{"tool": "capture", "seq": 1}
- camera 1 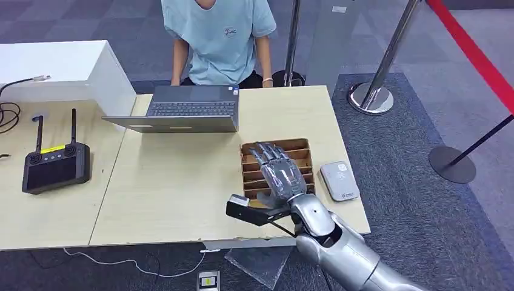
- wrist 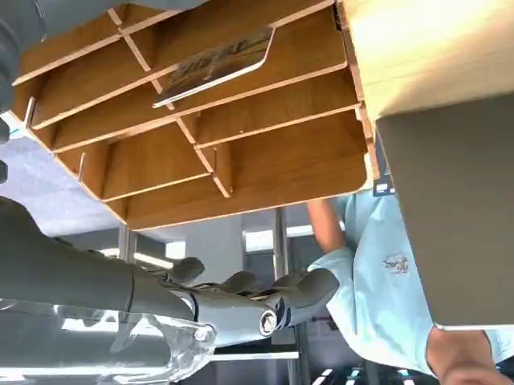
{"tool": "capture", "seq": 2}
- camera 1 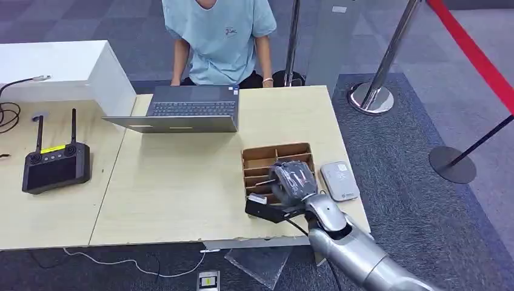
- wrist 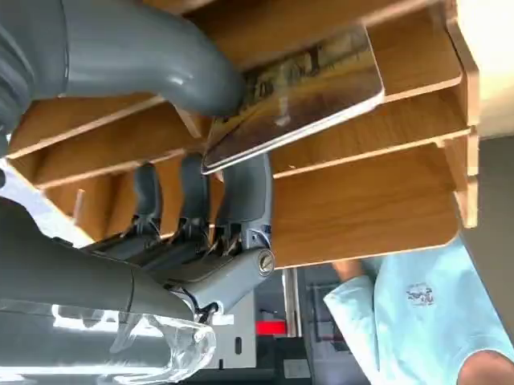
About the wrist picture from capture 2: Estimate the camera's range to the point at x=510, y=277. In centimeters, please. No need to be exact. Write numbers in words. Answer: twenty-four centimetres
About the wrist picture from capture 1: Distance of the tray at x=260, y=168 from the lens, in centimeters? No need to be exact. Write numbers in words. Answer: twenty-seven centimetres
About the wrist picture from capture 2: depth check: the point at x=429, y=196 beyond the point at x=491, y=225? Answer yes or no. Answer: no
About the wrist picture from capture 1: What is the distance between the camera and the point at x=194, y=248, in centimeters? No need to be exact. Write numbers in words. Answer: one hundred eighteen centimetres
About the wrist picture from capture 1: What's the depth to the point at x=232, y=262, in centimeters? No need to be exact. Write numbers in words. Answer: one hundred sixteen centimetres
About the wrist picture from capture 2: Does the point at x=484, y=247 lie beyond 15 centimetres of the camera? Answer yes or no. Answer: yes
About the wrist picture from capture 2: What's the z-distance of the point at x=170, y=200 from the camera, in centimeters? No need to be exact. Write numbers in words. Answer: twenty-three centimetres
